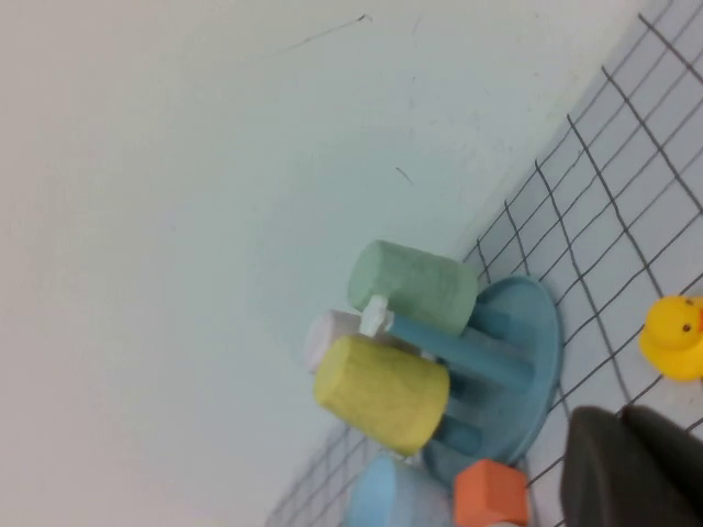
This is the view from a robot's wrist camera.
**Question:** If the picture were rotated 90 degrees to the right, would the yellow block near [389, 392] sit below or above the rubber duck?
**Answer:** Above

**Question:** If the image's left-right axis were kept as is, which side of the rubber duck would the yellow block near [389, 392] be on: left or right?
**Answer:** Left

